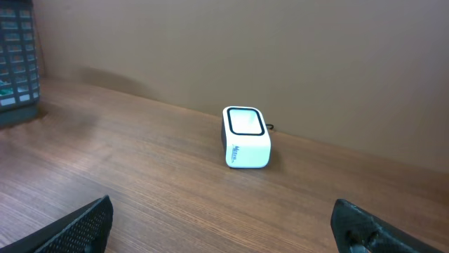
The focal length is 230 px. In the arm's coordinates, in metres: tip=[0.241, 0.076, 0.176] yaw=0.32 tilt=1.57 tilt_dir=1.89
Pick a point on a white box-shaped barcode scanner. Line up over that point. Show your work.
White box-shaped barcode scanner: pixel (245, 137)
Where the gripper would land: below the image
Offset right in the image ≈ 0.059 m
Offset up in the image ≈ 0.326 m
Image right, in the arm's axes = (cos(yaw), sin(yaw)) = (cos(0.32), sin(0.32)) = (0.949, 0.315)
Image up, in the arm's axes = (-sin(yaw), cos(yaw)) = (-0.315, 0.949)
Move = offset right * image right + offset up * image up = 0.059 * (0.949, 0.315) + 0.326 * (-0.315, 0.949) = (-0.047, 0.328) m
Goal = tip + move = (0.241, 0.076) + (-0.047, 0.328) = (0.194, 0.404) m
Length of the move = sqrt((-0.047)^2 + 0.328^2) = 0.331 m
Lined up before the move (within 0.02 m)? 0.331 >= 0.02, so no
